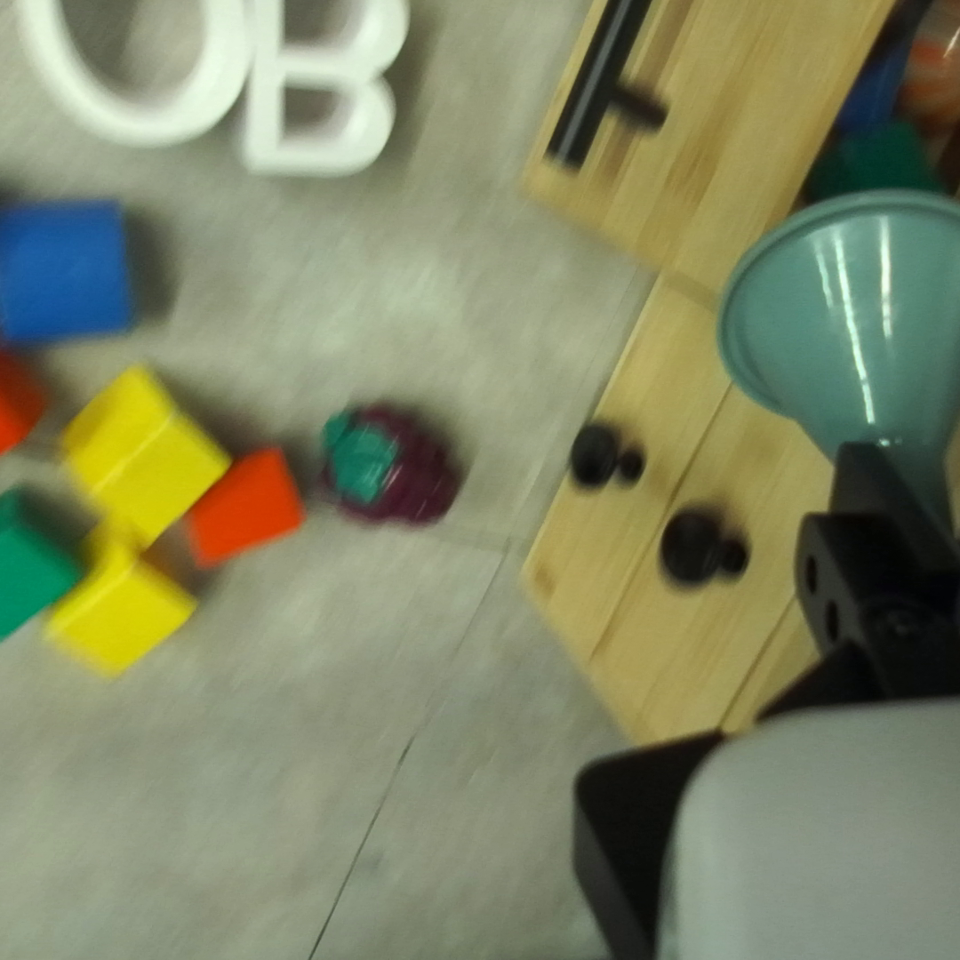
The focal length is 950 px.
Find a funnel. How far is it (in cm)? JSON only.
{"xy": [871, 292], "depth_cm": 16.3}
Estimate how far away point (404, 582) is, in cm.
45.3
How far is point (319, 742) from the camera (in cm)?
47.9
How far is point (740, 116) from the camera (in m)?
0.272
